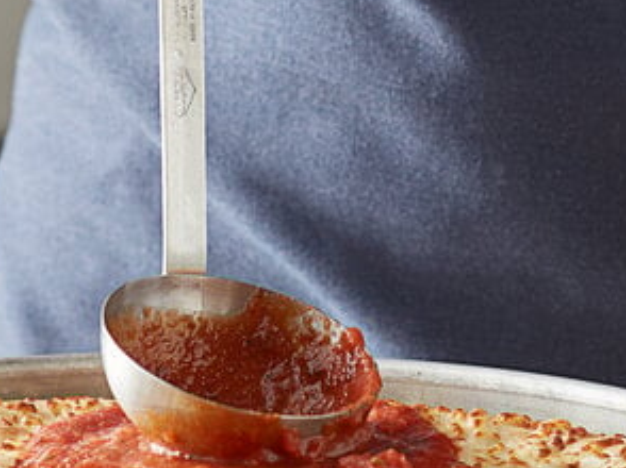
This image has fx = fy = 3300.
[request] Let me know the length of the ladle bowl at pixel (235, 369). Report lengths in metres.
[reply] 0.082 m
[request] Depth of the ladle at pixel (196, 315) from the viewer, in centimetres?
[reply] 97.9 cm
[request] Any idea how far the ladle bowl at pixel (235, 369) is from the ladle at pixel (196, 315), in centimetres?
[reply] 2.0 cm
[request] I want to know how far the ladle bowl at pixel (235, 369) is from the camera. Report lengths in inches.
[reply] 38.3 in
